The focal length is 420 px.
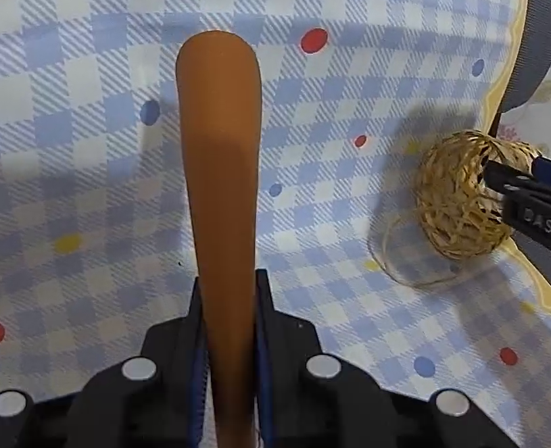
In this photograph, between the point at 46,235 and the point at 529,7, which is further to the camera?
the point at 529,7

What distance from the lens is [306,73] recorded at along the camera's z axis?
0.20m

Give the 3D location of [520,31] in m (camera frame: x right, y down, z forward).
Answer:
(0.205, -0.149, 0.271)

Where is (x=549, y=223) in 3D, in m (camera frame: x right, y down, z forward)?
(0.131, 0.003, 0.167)

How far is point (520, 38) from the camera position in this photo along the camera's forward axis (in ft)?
0.90

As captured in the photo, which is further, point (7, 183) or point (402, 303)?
point (402, 303)

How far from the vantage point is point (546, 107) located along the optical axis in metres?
0.42

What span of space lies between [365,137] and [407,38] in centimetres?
7.2

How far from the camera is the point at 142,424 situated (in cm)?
6.5

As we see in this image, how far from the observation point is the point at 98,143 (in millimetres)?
163

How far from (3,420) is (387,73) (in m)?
0.25

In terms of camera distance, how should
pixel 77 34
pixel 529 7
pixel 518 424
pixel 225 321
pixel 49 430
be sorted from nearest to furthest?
pixel 49 430, pixel 225 321, pixel 77 34, pixel 518 424, pixel 529 7

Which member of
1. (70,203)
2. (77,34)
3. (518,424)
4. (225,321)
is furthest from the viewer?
(518,424)

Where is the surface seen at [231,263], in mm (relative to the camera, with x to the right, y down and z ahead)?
(-8, 8, 80)

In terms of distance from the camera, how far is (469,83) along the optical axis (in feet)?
0.92

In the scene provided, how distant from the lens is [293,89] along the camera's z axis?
209 millimetres

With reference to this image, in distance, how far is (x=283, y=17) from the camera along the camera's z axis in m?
0.18

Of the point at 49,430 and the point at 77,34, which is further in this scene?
the point at 77,34

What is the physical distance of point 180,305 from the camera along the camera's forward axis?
21.9 centimetres

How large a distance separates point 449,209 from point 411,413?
0.805ft

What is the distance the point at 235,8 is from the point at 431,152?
0.20 metres

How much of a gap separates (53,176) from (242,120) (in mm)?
123

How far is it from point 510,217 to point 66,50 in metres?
0.22
